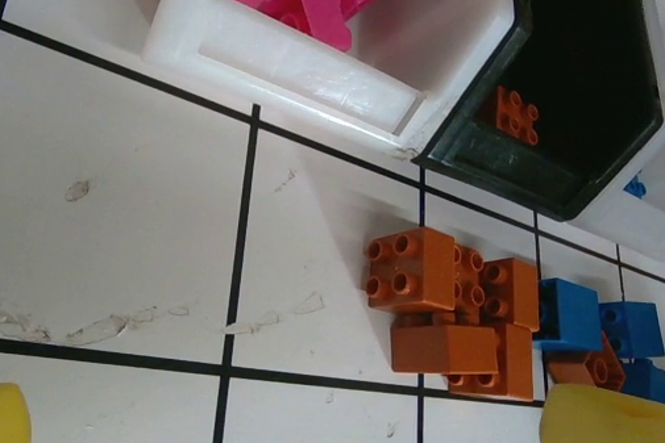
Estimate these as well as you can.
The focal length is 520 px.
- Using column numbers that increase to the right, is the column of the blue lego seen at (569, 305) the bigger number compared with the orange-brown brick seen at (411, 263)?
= yes
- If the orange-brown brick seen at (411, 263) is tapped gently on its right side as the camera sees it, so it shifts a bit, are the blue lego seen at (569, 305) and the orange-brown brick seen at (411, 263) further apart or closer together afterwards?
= further apart
